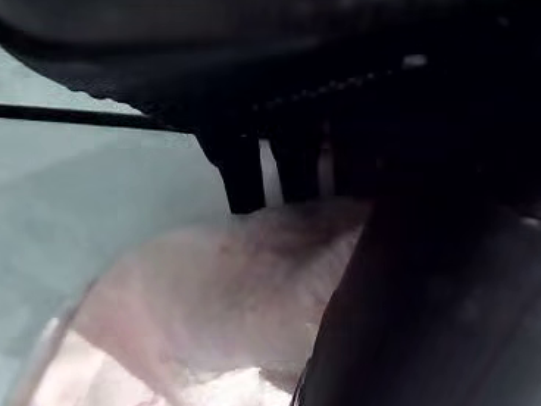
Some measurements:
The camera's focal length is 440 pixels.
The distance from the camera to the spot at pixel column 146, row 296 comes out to 14.5 cm.
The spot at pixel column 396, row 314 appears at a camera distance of 6.5 cm.
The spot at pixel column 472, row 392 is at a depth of 6.3 cm.
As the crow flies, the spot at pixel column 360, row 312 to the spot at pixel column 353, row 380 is 1.2 cm.
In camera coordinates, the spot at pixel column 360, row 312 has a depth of 7.1 cm.
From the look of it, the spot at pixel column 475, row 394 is 6.3 cm from the camera.
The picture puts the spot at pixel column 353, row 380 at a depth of 7.2 cm.
